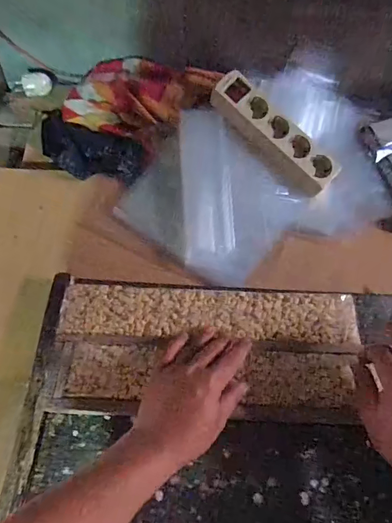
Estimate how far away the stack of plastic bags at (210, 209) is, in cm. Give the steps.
Edges: (159, 149), (279, 239)
True size ≈ 22.6 cm
Size in pixels = sqrt((279 - 159)^2 + (239 - 149)^2) = 150 px
Focal length ≈ 400 px
Distance = focal length * true size / size in pixels = 400 * 22.6 / 150 = 60.3 cm
